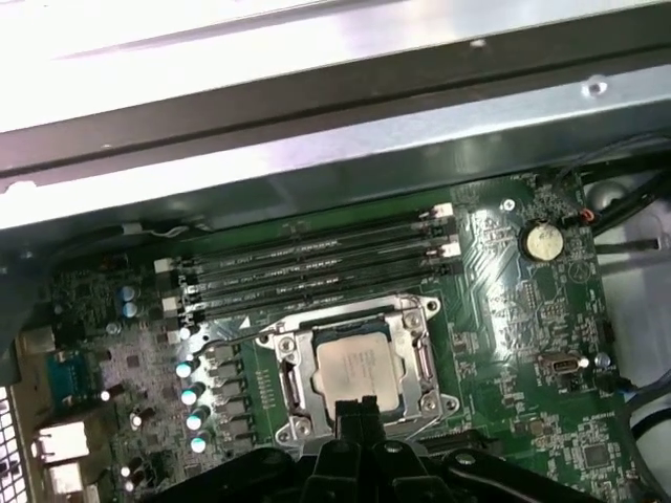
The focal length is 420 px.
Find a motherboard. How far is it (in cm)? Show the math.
Pixel: (448, 303)
Endpoints: (53, 336), (612, 336)
Size in pixels = 612 − 53 = 559 px
Real size ≈ 29.4 cm
Distance from the camera = focal length × real size / size in pixels = 420 × 29.4 / 559 = 22.1 cm
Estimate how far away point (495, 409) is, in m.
0.229
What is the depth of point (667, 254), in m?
0.243
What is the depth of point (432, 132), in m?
0.081
